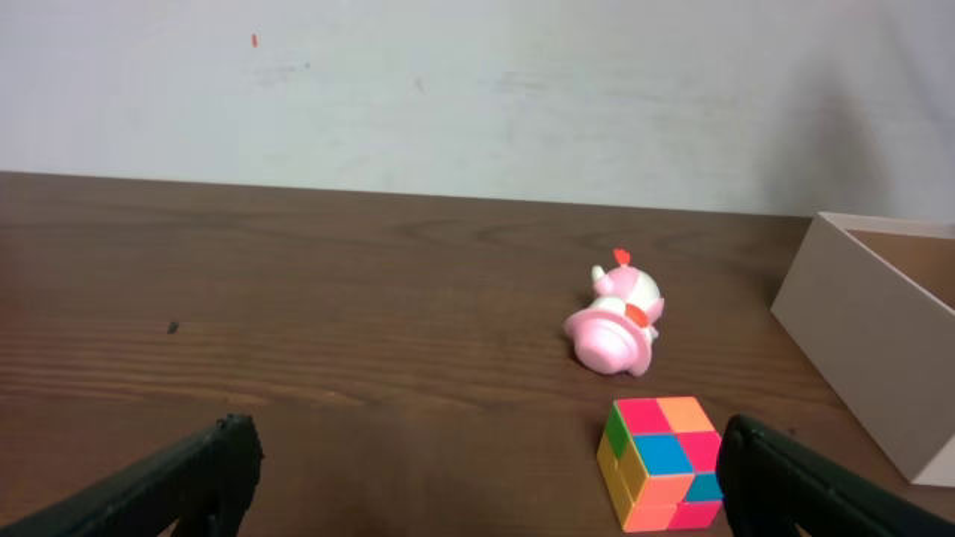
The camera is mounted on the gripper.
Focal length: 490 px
<question>Cropping slivers off the image's upper edge, which object is lost sooner, the colour cube at [658, 449] or the white-and-pink duck toy?</question>
<answer>The white-and-pink duck toy.</answer>
<question>Would nudging the white-and-pink duck toy a little to the left in the camera's view make the gap between the white-and-pink duck toy and the gripper larger or smaller?</question>
<answer>Smaller.</answer>
<question>To line up the gripper with the white-and-pink duck toy, which way, left or right, should the white-and-pink duck toy be moved in the camera's view?</question>
<answer>Left.</answer>
